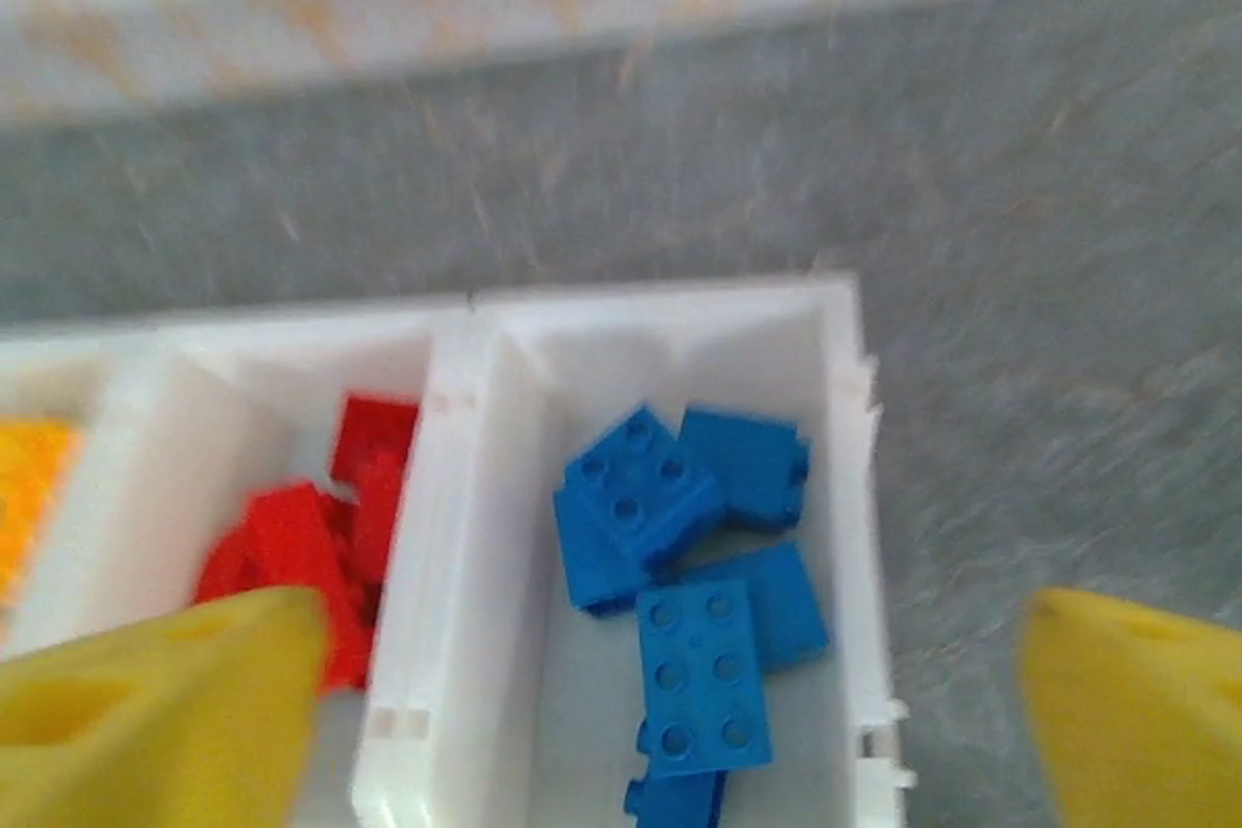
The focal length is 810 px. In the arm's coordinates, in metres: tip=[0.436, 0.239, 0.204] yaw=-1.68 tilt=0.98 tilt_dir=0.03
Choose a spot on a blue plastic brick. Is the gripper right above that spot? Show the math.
Blue plastic brick: at (706, 713)
Spot straight below the gripper: (793, 723)
Offset right in the picture ~ -0.020 m
Offset up in the picture ~ 0.001 m
Picture right, in the arm's axes = (cos(yaw), sin(yaw)) = (cos(-1.68), sin(-1.68)) = (-0.109, -0.994)
Picture up, in the arm's axes = (-sin(yaw), cos(yaw)) = (0.994, -0.109)
Move = offset right * picture right + offset up * picture up = -0.020 * (-0.109, -0.994) + 0.001 * (0.994, -0.109) = (0.003, 0.020) m
Goal = tip + move = (0.436, 0.239) + (0.003, 0.020) = (0.439, 0.259) m
Distance to move = sqrt(0.003**2 + 0.020**2) = 0.02022 m
Lined up (within 0.02 m)? 0.02022 >= 0.02, so no
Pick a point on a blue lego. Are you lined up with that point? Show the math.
Blue lego: at (789, 622)
Spot straight below the gripper: (793, 723)
Offset right in the picture ~ 0.003 m
Offset up in the picture ~ 0.026 m
Picture right, in the arm's axes = (cos(yaw), sin(yaw)) = (cos(-1.68), sin(-1.68)) = (-0.109, -0.994)
Picture up, in the arm's axes = (-sin(yaw), cos(yaw)) = (0.994, -0.109)
Move = offset right * picture right + offset up * picture up = 0.003 * (-0.109, -0.994) + 0.026 * (0.994, -0.109) = (0.026, -0.006) m
Goal = tip + move = (0.436, 0.239) + (0.026, -0.006) = (0.462, 0.233) m
Distance to move = sqrt(0.026**2 + (-0.006)**2) = 0.027 m
Lined up (within 0.02 m)? 0.027 >= 0.02, so no
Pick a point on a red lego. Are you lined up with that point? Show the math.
Red lego: at (375, 423)
Spot straight below the gripper: (793, 723)
Offset right in the picture ~ -0.146 m
Offset up in the picture ~ 0.101 m
Picture right, in the arm's axes = (cos(yaw), sin(yaw)) = (cos(-1.68), sin(-1.68)) = (-0.109, -0.994)
Picture up, in the arm's axes = (-sin(yaw), cos(yaw)) = (0.994, -0.109)
Move = offset right * picture right + offset up * picture up = -0.146 * (-0.109, -0.994) + 0.101 * (0.994, -0.109) = (0.116, 0.134) m
Goal = tip + move = (0.436, 0.239) + (0.116, 0.134) = (0.552, 0.373) m
Distance to move = sqrt(0.116**2 + 0.134**2) = 0.177 m
Lined up (within 0.02 m)? 0.177 >= 0.02, so no
